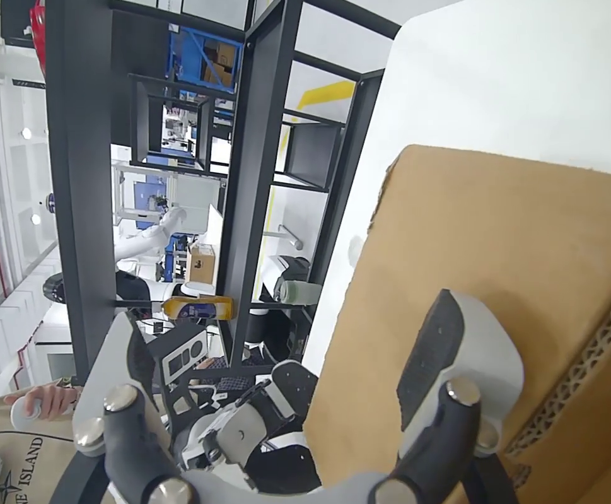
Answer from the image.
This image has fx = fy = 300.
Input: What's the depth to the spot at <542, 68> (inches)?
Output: 9.9
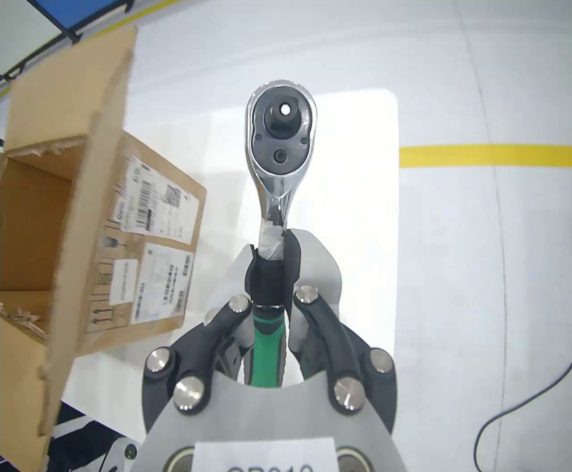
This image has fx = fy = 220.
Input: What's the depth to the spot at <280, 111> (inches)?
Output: 3.8
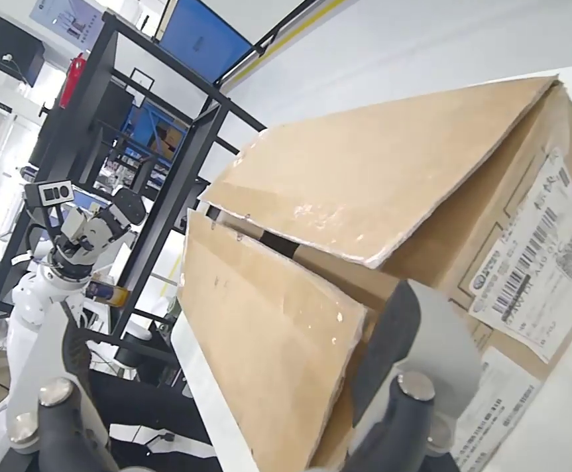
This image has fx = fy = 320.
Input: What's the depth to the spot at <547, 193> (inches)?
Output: 6.7
